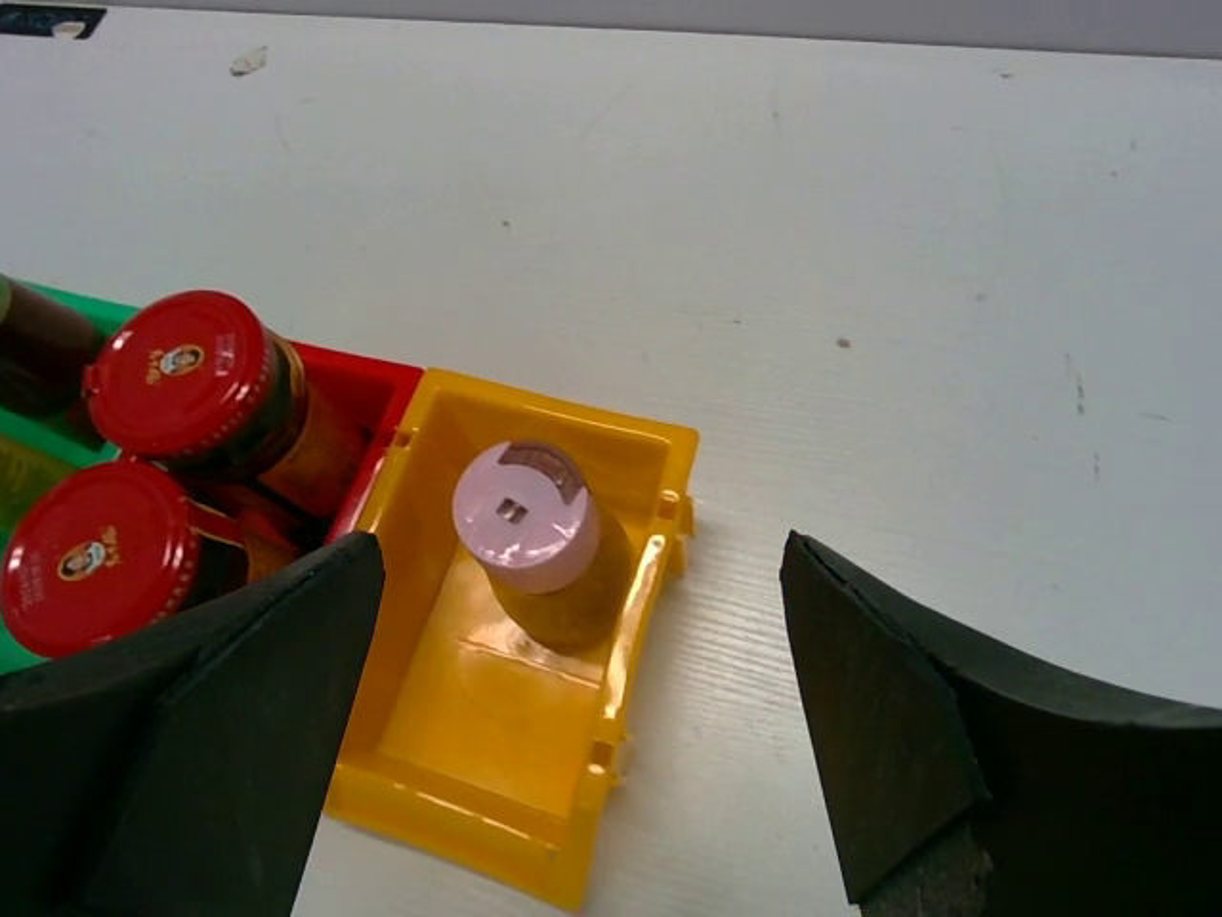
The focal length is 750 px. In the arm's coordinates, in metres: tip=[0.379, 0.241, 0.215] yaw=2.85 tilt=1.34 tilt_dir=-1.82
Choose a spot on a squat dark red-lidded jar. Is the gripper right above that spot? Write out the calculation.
Squat dark red-lidded jar: at (117, 553)
Spot straight below the gripper: (670, 703)
Offset right in the picture ≈ -0.162 m
Offset up in the picture ≈ 0.028 m
Picture right, in the arm's axes = (cos(yaw), sin(yaw)) = (cos(2.85), sin(2.85)) = (-0.958, 0.287)
Picture up, in the arm's axes = (-sin(yaw), cos(yaw)) = (-0.287, -0.958)
Move = offset right × picture right + offset up × picture up = -0.162 × (-0.958, 0.287) + 0.028 × (-0.287, -0.958) = (0.147, -0.073) m
Goal = tip + move = (0.379, 0.241) + (0.147, -0.073) = (0.526, 0.168) m
Distance to move = √(0.147² + (-0.073)²) = 0.164 m
Lined up (within 0.02 m)? 0.164 ≥ 0.02, so no
